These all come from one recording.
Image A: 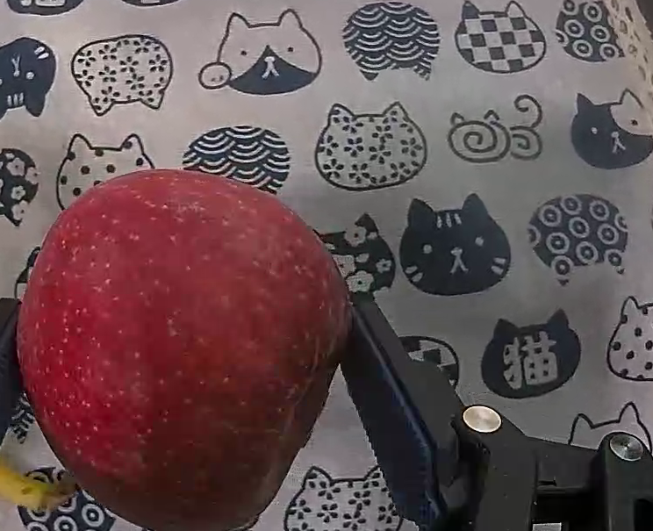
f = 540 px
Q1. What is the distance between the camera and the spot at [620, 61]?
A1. 19.9 cm

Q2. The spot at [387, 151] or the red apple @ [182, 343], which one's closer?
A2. The red apple @ [182, 343]

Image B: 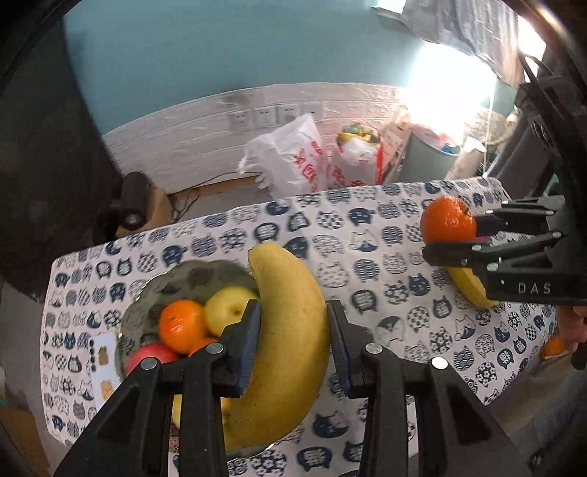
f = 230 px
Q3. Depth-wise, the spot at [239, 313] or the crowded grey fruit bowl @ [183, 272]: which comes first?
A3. The spot at [239, 313]

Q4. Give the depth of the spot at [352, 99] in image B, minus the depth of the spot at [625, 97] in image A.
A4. 48.7 cm

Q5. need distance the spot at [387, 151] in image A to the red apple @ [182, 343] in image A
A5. 14.0 cm

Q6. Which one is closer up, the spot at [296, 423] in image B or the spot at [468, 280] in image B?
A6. The spot at [296, 423] in image B

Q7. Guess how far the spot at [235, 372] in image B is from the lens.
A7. 6.9 cm

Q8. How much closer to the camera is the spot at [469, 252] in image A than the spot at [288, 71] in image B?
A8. 37.5 cm

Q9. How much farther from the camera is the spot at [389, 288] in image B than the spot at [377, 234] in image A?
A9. 8.4 cm

